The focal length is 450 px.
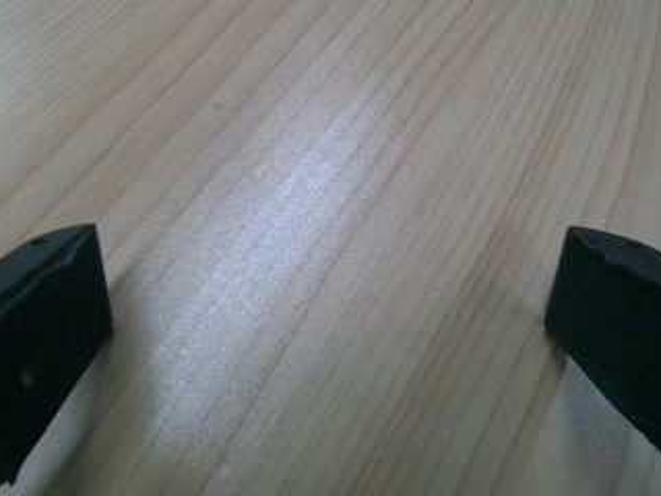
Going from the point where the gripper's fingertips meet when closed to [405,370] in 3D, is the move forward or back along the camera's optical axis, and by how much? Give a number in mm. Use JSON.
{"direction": "back", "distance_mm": 17}

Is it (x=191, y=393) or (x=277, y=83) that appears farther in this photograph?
(x=277, y=83)

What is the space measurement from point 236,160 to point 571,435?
0.312 feet

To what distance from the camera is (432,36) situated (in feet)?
0.433

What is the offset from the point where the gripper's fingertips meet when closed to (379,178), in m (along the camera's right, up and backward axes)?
(0.010, 0.019, 0.000)

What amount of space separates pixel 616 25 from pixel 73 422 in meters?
0.177

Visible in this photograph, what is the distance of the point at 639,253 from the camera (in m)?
0.076

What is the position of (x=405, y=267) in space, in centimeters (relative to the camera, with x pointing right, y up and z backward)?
(1.7, -0.4, -10.4)

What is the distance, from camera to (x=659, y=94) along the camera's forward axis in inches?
5.08

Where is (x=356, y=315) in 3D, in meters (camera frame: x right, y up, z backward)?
(0.005, -0.015, -0.099)

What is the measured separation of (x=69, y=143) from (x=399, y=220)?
85 millimetres

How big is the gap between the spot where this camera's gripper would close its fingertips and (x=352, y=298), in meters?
0.015

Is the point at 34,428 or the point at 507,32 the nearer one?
the point at 34,428

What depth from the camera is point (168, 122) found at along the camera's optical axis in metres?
0.114

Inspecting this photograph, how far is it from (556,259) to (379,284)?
0.042 metres

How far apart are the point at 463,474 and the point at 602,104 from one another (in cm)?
10.3

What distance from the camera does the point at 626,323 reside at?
2.88 inches

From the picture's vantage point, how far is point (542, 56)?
0.431 feet

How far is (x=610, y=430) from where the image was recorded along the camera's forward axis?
94mm

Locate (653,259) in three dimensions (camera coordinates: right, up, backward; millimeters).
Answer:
(51, -2, -74)

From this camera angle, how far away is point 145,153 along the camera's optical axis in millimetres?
110

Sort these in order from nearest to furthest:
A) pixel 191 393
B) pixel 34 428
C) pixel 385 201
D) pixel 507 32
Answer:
pixel 34 428 < pixel 191 393 < pixel 385 201 < pixel 507 32

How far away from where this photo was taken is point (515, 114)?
12.3 centimetres

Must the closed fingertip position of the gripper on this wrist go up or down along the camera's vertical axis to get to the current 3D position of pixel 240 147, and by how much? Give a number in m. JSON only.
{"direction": "up", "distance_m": 0.027}

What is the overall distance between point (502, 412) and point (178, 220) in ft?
0.269

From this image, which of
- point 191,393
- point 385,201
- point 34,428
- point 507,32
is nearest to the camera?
point 34,428
